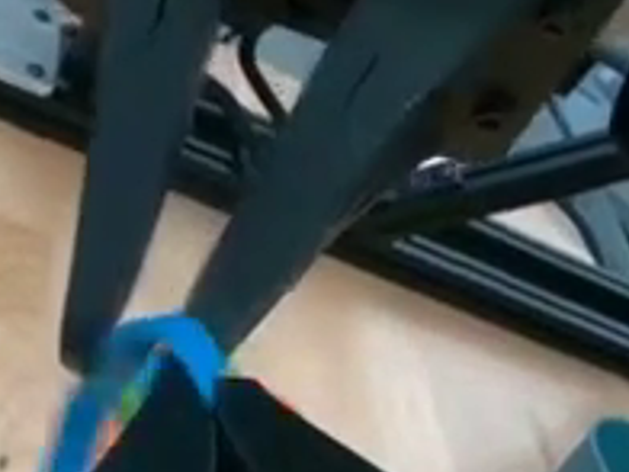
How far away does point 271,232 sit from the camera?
127 mm

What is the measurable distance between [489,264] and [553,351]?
2.25 inches

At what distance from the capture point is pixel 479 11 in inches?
5.39

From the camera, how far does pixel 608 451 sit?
454mm

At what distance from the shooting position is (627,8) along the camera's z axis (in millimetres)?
159

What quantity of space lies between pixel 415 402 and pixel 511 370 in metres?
0.09

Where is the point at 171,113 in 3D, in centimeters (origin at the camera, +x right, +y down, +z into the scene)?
(-1.8, -1.5, 13.0)

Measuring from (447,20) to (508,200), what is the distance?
1.322 feet

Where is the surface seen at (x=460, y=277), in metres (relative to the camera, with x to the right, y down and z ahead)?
(0.071, 0.022, 0.561)

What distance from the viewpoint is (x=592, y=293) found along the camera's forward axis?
64.1 cm

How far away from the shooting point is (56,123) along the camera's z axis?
464 mm

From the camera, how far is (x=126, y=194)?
12.6 centimetres

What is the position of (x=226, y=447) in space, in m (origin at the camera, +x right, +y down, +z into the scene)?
(-0.008, 0.018, 0.087)

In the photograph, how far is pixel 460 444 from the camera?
0.48 meters

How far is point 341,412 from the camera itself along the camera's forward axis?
0.45 metres
